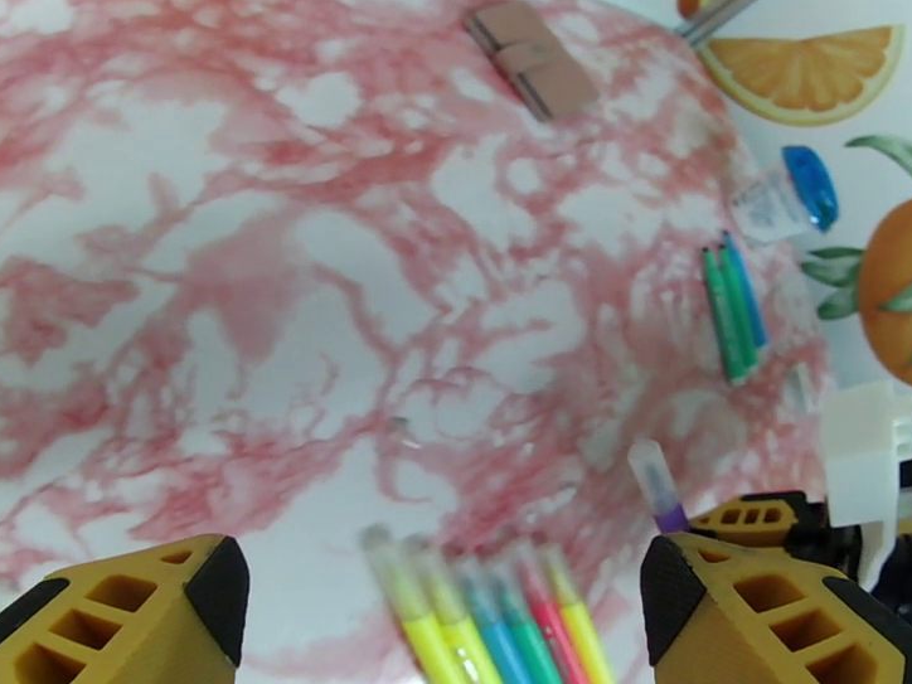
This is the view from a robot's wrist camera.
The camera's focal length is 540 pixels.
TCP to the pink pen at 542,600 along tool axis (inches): 3.2
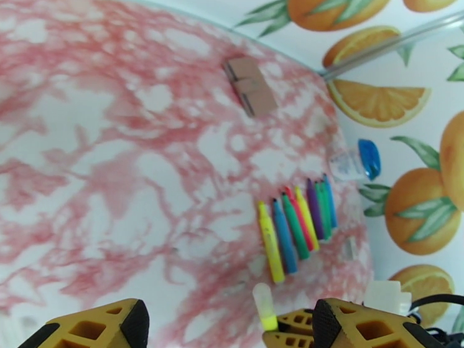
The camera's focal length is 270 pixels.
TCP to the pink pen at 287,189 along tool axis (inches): 12.6
